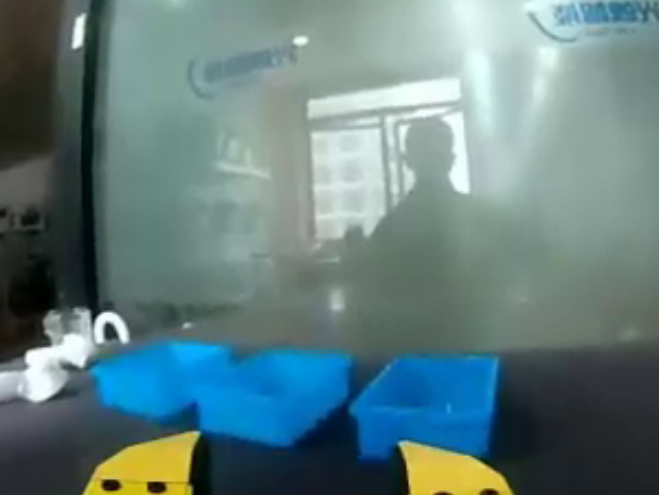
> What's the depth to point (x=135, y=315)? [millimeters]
964 millimeters.
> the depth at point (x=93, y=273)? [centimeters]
98.8 centimeters.
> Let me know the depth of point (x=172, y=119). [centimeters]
88.9 centimeters.
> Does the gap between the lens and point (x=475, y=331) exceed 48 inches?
No.
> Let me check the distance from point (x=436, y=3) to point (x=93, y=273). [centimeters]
91.9 centimeters.
